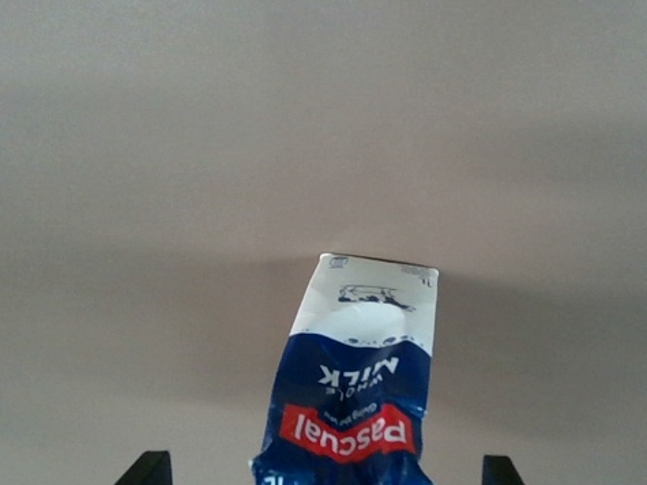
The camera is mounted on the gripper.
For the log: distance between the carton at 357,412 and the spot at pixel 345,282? 10.1 cm
